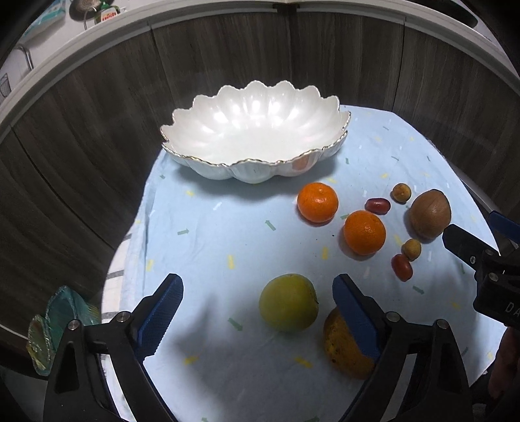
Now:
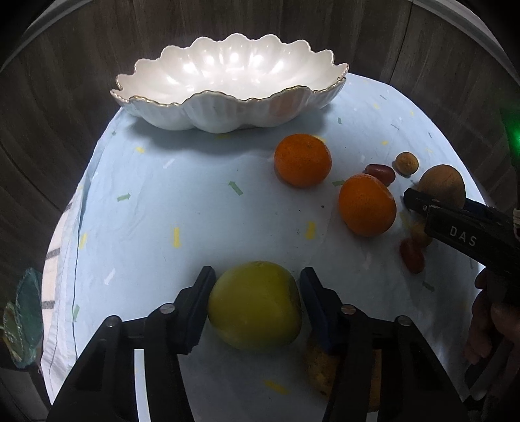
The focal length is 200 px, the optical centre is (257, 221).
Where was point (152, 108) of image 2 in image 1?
[205, 167]
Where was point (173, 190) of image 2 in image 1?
[224, 227]
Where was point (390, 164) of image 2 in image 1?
[388, 195]
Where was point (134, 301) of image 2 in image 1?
[199, 307]
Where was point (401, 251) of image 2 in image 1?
[393, 263]
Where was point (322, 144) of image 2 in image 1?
[331, 190]
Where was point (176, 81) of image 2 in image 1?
[210, 129]
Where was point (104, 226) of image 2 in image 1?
[169, 253]
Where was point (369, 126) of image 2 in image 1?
[372, 162]
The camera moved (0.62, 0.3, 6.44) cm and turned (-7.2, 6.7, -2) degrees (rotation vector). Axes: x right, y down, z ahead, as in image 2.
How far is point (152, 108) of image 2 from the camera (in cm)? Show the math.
In image 1: (205, 167)
Lens distortion: too large to triangulate
Depth ≈ 12.0 cm
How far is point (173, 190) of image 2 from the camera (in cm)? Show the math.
In image 1: (224, 227)
Lens distortion: too large to triangulate
Depth ≈ 15.4 cm
